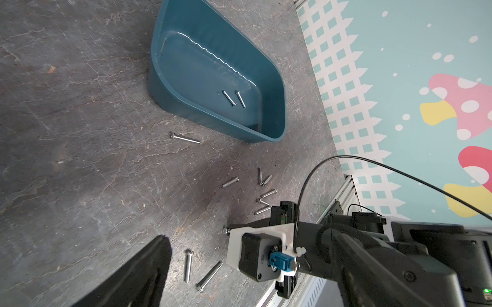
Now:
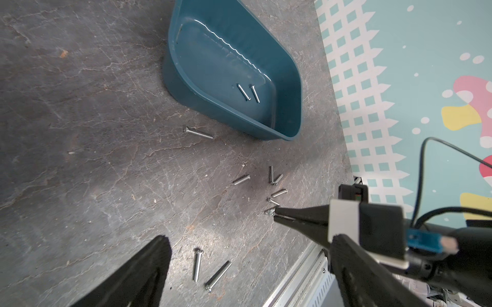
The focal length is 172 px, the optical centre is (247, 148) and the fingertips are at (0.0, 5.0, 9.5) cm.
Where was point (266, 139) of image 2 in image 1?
[253, 142]
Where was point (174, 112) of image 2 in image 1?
[161, 120]
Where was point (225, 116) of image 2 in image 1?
[211, 122]
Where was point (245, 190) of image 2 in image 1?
[234, 191]
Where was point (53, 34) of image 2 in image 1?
[41, 52]
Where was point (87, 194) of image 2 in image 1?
[76, 201]
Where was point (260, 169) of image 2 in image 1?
[249, 171]
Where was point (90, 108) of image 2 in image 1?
[78, 119]
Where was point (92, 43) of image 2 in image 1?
[79, 58]
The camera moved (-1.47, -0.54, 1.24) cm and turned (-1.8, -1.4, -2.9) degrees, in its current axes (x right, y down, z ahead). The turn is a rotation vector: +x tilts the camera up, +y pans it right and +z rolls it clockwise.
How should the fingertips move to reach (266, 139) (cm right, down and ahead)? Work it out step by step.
In image 1: (253, 142)
Lens distortion: small
With the camera's turn undone = (253, 142) rotated by (1.8, 1.4, 2.9) degrees = (258, 137)
Disparity in x = 258 - 266 = -8 px, too small to triangulate
Depth ≈ 30.6 cm
Right of the camera = (x - centre x) * depth / focal length = (266 - 247) * 30.6 / 172 = 3.4 cm
Down from the camera = (y - centre y) * depth / focal length = (139 - 148) * 30.6 / 172 = -1.6 cm
From the fingertips = (right, down, depth) - fingertips = (3.4, -1.6, 30.6) - (0.0, 5.0, 9.5) = (3.4, -6.6, 21.1) cm
If I closed now, would that point be between the fingertips? no
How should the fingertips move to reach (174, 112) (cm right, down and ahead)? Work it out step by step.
In image 1: (161, 120)
Lens distortion: small
With the camera's turn undone = (161, 120) rotated by (1.8, 1.4, 2.9) degrees = (167, 111)
Disparity in x = 167 - 174 = -7 px, too small to triangulate
Depth ≈ 22.6 cm
Right of the camera ≈ -9.6 cm
Down from the camera ≈ -4.5 cm
From the fingertips = (right, down, depth) - fingertips = (-9.6, -4.5, 22.6) - (0.0, 5.0, 9.5) = (-9.6, -9.5, 13.1) cm
If I closed now, would that point be between the fingertips? no
